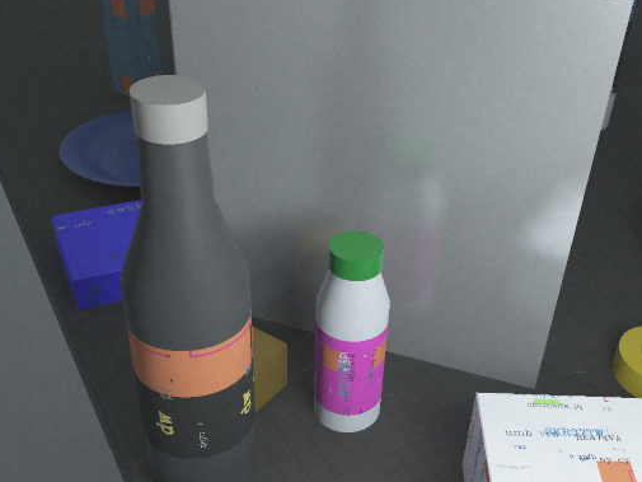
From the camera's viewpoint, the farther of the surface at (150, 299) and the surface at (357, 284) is the surface at (357, 284).
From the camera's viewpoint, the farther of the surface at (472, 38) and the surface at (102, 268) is the surface at (102, 268).
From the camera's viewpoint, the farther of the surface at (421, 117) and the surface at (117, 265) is the surface at (117, 265).
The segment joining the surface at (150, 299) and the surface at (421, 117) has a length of 18cm.
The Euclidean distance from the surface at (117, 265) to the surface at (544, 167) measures 31cm.
